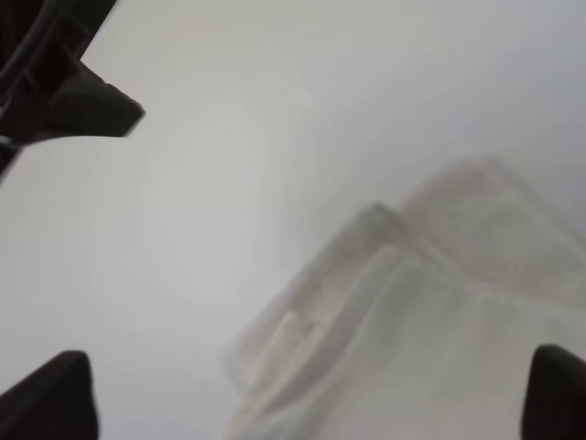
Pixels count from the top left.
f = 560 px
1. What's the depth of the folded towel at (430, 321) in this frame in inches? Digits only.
11.9
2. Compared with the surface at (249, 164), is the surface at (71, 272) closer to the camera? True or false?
false
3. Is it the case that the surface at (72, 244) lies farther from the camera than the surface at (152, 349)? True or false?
true
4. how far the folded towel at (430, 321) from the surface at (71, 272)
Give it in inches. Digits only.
11.8
